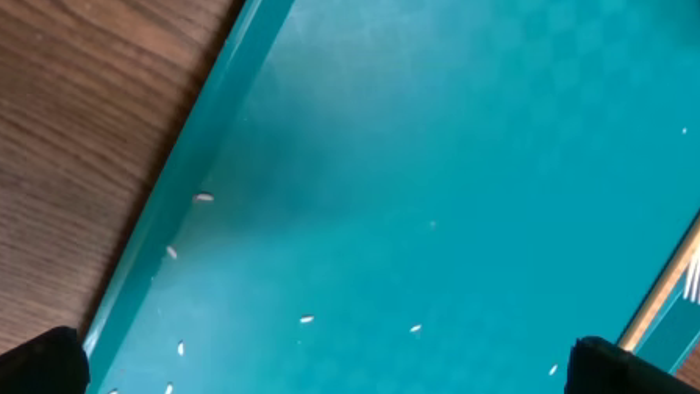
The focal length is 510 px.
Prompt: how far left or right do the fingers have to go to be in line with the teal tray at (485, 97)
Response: right 6.6 cm

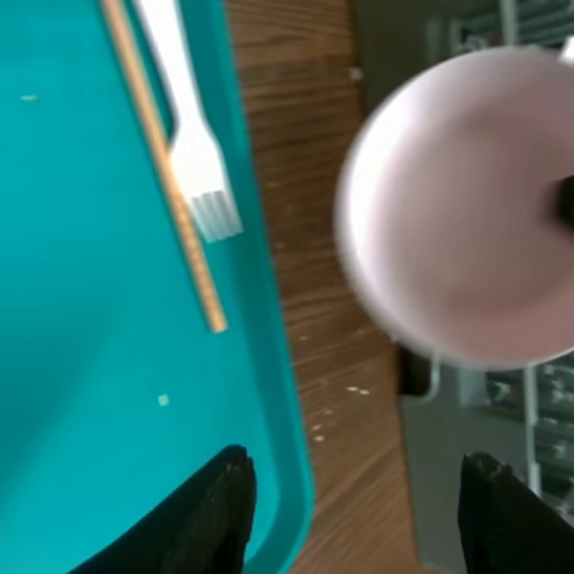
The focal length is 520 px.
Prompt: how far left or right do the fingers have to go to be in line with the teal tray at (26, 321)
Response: left 13.3 cm

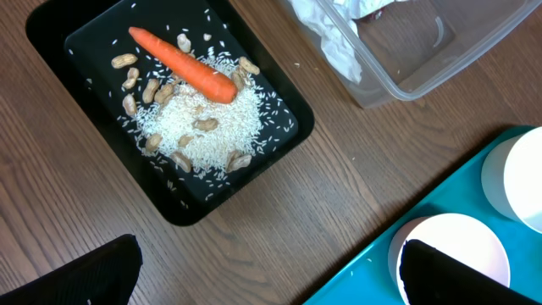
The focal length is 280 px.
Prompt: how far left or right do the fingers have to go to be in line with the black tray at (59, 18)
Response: left 22.9 cm

